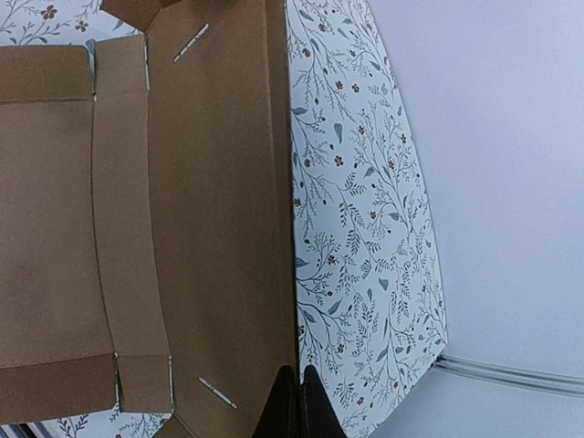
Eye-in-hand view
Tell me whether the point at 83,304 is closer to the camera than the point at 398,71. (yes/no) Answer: yes
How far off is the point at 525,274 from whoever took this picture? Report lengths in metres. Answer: 0.47m
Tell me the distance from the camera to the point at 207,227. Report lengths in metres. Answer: 0.18m
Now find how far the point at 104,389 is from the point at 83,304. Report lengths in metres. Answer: 0.08m
